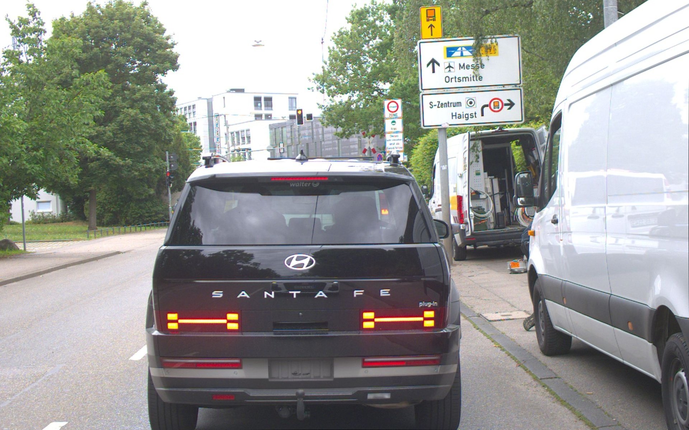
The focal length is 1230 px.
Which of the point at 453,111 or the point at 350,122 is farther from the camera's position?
the point at 350,122

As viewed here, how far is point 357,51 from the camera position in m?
63.6

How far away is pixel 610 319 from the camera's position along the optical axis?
827cm

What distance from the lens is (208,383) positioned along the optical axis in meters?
6.66

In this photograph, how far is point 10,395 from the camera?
935cm

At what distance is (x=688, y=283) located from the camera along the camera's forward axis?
6302 mm

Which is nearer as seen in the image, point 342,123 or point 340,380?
point 340,380

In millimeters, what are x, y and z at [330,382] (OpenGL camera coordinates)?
(-64, -926, -6669)

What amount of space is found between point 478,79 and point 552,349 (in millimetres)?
13711

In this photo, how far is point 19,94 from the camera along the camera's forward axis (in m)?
33.9

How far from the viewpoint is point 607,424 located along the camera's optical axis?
783 centimetres

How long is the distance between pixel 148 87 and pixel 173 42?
2726 millimetres

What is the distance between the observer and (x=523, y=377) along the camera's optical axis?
399 inches

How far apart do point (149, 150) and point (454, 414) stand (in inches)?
2141

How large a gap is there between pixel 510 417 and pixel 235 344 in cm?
245

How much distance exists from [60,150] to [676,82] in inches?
1253

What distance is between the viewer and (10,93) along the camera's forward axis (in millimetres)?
33569

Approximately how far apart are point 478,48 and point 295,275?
17.9 m

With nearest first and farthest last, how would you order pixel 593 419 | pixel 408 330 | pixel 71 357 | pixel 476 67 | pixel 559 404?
pixel 408 330
pixel 593 419
pixel 559 404
pixel 71 357
pixel 476 67

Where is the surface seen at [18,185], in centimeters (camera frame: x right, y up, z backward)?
(-927, 71, -3523)

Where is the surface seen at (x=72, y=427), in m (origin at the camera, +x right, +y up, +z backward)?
(-1.75, -1.40, -8.00)

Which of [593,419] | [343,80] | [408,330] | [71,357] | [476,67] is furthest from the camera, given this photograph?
[343,80]

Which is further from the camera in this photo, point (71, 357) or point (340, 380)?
point (71, 357)
